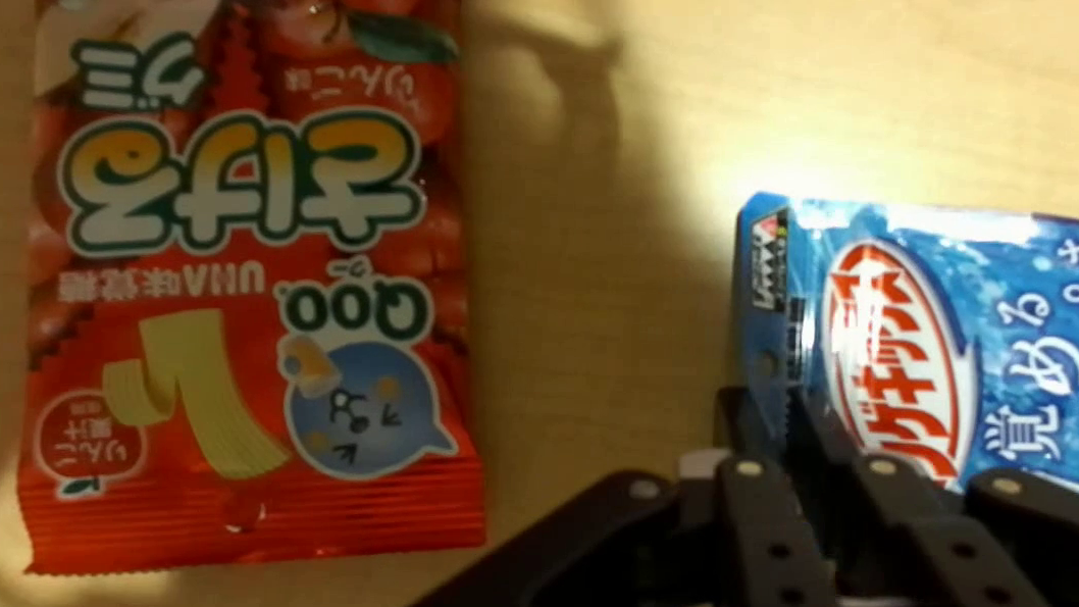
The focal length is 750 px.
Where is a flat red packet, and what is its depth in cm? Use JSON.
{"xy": [253, 256], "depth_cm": 16.6}
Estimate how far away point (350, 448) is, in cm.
16.8
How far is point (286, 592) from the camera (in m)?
0.176
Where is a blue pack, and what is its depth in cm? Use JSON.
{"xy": [1038, 367], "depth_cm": 16.3}
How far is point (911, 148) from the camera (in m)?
0.191
